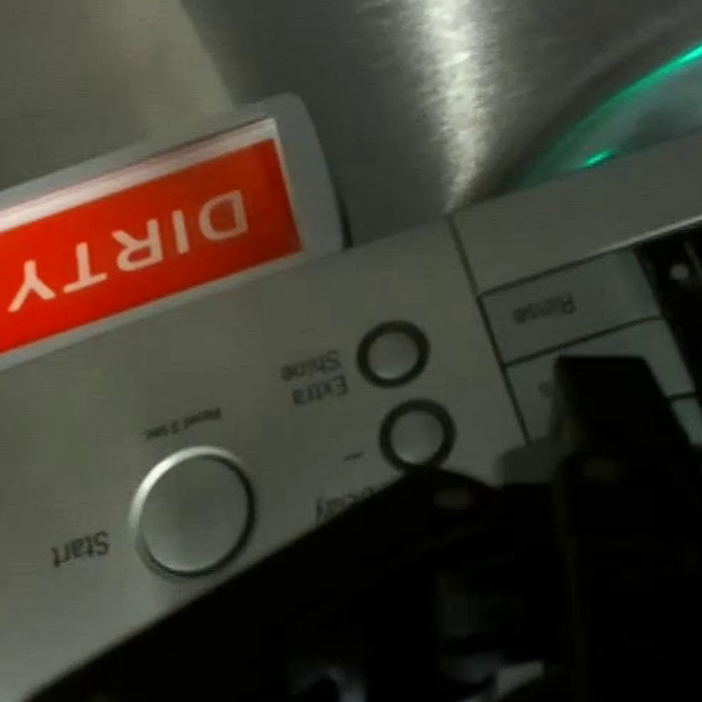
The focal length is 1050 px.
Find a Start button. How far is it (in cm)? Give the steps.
Position in the image: (193, 510)
Edge pixels: (131, 528), (254, 499)
Size in the image = √((254 - 131)² + (528 - 499)²) = 126 px
True size ≈ 2.3 cm
Depth = focal length · true size / size in the image = 1050 · 2.3 / 126 = 19.2 cm
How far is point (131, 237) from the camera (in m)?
0.23
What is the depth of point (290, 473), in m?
0.18
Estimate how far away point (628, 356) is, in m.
0.17
